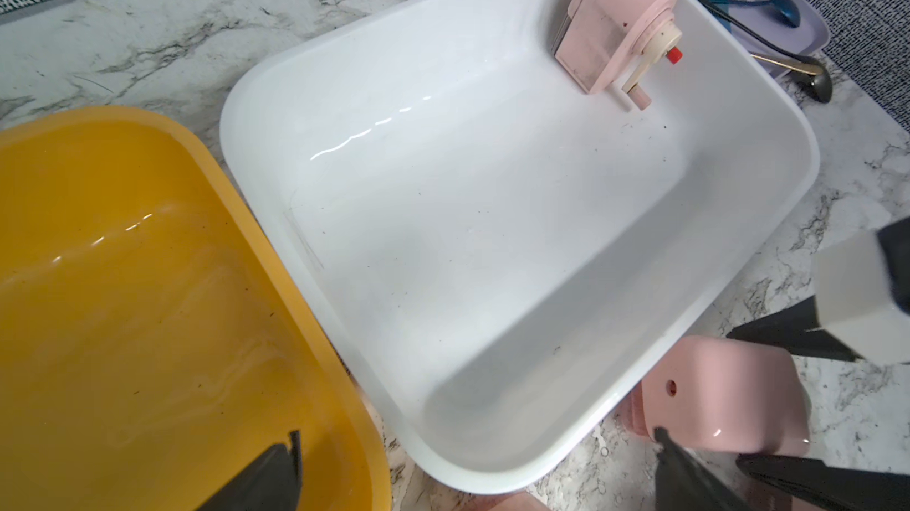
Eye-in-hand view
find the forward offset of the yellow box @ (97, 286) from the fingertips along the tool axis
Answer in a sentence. In the gripper's forward direction, the gap from the tips to the yellow box @ (97, 286) measures 11.8 cm.
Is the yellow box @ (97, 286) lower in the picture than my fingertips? No.
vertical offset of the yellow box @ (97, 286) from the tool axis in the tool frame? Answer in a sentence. The gripper's vertical error to the yellow box @ (97, 286), expressed in its own frame, is 2.5 cm down.
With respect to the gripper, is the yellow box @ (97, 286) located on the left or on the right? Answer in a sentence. In the photo, the yellow box @ (97, 286) is found to the left of the gripper.
